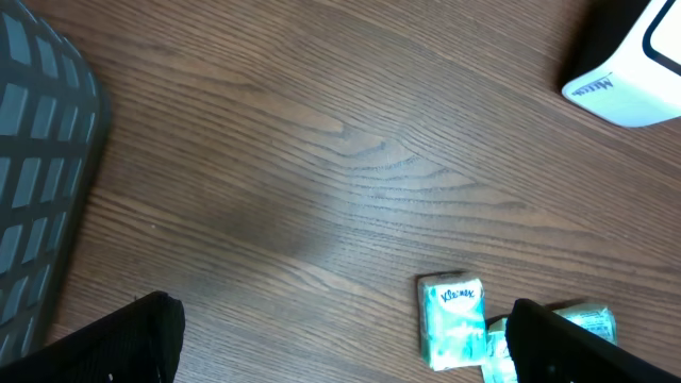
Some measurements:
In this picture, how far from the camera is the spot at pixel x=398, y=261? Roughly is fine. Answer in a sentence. From where the picture was taken, the spot at pixel x=398, y=261 is about 0.31 meters away.
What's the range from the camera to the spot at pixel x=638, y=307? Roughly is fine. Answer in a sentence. By my estimate, the spot at pixel x=638, y=307 is 0.35 meters from the camera.
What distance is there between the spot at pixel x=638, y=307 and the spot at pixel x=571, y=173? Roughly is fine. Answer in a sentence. Measured in 3D, the distance from the spot at pixel x=638, y=307 to the spot at pixel x=571, y=173 is 0.16 meters.
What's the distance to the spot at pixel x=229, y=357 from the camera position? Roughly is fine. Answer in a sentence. The distance from the camera to the spot at pixel x=229, y=357 is 0.29 meters.
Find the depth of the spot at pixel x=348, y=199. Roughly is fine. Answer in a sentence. From the viewpoint of this photo, the spot at pixel x=348, y=199 is 0.30 meters away.
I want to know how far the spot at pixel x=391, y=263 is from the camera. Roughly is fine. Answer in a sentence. The camera is separated from the spot at pixel x=391, y=263 by 0.31 meters.
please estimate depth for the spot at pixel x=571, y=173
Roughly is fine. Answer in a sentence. Looking through the camera, the spot at pixel x=571, y=173 is about 0.33 meters away.
